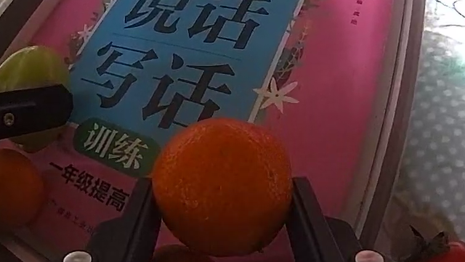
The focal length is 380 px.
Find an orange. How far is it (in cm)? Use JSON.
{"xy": [223, 192], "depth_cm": 9.8}
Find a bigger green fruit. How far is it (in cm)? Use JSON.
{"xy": [35, 66], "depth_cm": 16.5}
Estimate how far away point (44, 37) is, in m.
0.23
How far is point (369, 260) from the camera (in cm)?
7.3
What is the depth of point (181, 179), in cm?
10.1
